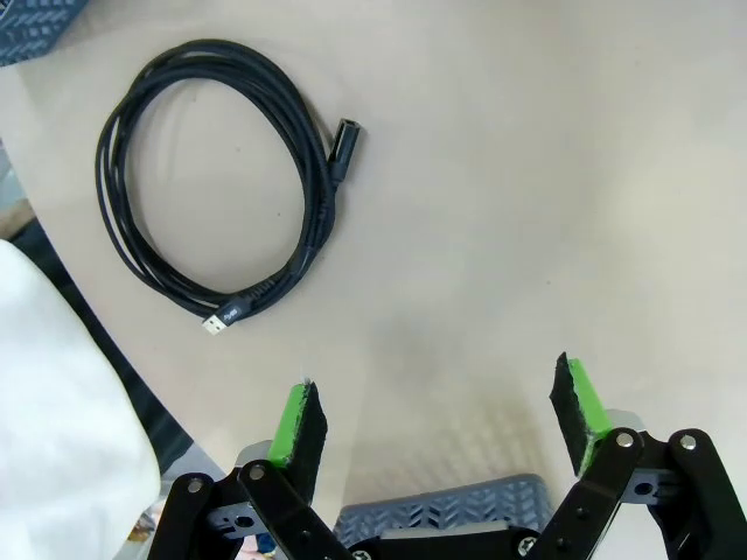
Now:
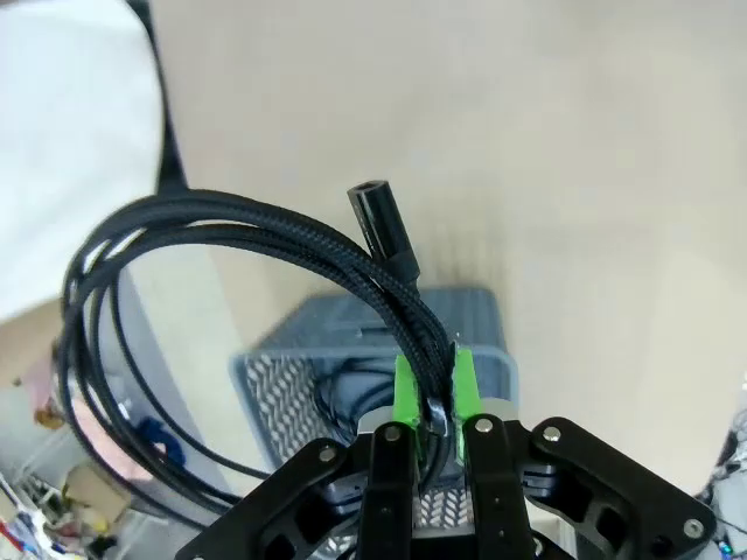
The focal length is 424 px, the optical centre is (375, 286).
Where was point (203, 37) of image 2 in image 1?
[125, 289]
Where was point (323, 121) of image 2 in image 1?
[297, 368]
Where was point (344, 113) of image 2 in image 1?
[317, 357]
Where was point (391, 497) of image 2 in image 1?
on the gripper
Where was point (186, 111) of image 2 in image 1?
[146, 366]
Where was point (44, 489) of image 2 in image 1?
out of view
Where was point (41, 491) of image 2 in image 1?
out of view
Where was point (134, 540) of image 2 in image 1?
out of view
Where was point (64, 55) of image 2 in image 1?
out of view
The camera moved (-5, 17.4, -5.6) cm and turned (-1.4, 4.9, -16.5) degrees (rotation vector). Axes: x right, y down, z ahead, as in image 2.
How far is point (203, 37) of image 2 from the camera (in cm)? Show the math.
In image 1: (125, 289)
Lens distortion: too large to triangulate
Depth ≈ 33.5 cm
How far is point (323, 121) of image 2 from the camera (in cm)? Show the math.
In image 1: (297, 368)
Lens distortion: too large to triangulate
Depth ≈ 35.0 cm
